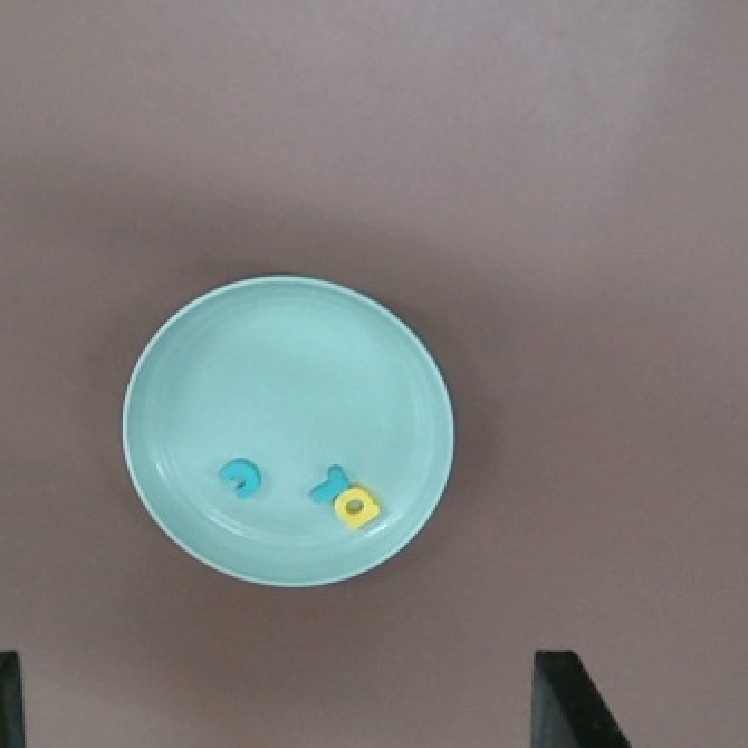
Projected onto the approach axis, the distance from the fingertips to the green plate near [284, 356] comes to 36.6 centimeters.
